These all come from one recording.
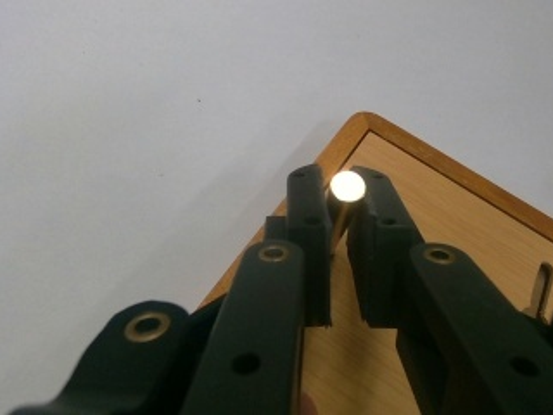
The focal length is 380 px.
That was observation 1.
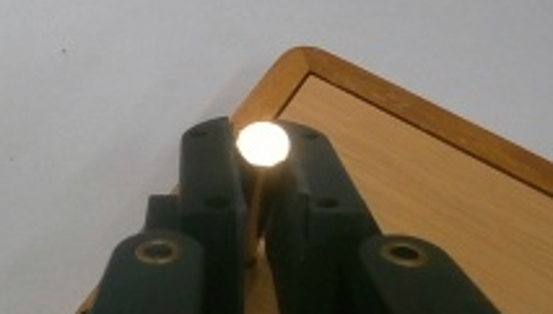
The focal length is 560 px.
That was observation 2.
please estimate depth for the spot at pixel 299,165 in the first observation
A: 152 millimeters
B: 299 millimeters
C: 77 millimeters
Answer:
A: 152 millimeters
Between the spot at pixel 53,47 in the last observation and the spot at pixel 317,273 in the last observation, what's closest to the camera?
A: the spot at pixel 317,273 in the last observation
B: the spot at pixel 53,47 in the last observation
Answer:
A: the spot at pixel 317,273 in the last observation
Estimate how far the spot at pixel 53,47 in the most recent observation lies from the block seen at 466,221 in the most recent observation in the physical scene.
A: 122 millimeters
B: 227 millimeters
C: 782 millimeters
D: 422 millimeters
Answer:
A: 122 millimeters
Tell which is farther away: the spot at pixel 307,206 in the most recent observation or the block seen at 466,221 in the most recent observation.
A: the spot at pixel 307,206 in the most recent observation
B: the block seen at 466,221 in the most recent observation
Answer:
B: the block seen at 466,221 in the most recent observation
